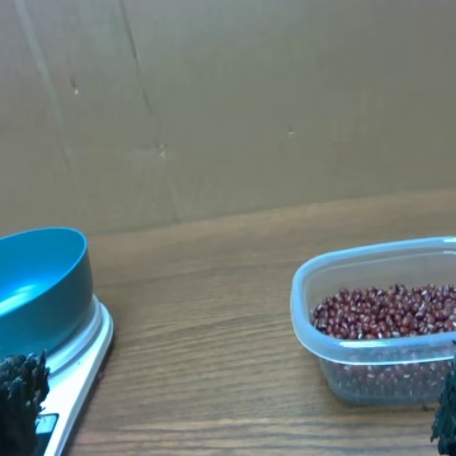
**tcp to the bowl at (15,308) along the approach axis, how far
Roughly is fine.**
17 centimeters

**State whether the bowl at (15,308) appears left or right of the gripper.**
left

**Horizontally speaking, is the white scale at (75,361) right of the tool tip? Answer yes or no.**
no

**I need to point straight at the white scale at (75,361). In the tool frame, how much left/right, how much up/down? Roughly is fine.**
15 centimeters to the left; 18 centimeters down

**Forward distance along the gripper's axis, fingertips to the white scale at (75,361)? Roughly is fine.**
20 centimeters

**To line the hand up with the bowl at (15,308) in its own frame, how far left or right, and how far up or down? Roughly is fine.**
17 centimeters to the left; 11 centimeters down

